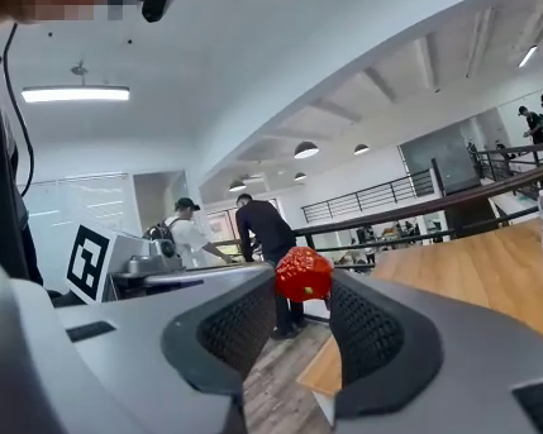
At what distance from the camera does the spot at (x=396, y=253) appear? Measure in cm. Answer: 99.0
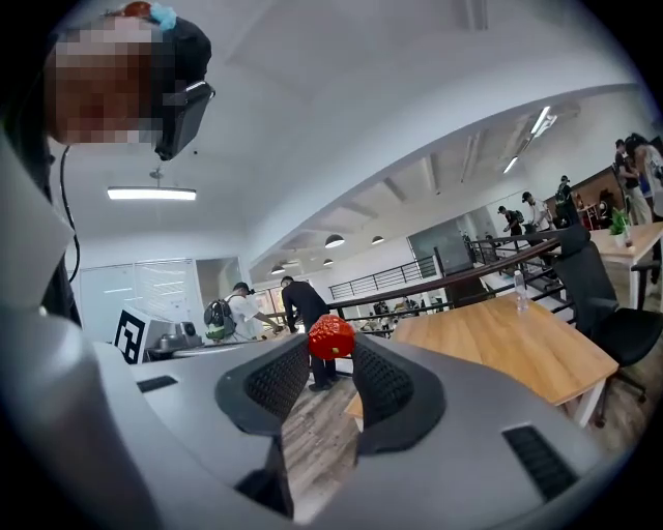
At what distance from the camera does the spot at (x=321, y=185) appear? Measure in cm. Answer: 161.4
